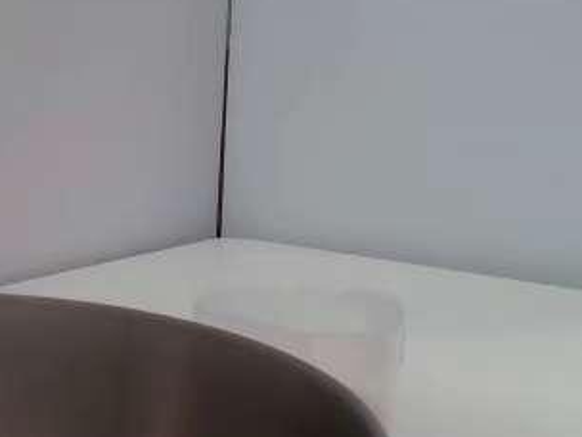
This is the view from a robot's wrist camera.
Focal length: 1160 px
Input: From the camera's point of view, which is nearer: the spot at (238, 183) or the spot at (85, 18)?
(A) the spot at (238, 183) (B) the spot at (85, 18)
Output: (B) the spot at (85, 18)
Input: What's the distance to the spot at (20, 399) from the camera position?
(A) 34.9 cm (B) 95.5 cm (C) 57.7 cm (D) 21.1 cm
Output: (A) 34.9 cm
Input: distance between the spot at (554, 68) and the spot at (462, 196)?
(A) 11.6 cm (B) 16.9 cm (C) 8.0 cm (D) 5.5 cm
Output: (A) 11.6 cm
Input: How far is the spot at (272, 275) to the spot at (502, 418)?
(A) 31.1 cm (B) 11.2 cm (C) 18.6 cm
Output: (A) 31.1 cm
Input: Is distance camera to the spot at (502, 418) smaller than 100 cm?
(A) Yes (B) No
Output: (A) Yes
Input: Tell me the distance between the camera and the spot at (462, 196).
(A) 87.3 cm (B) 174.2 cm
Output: (A) 87.3 cm
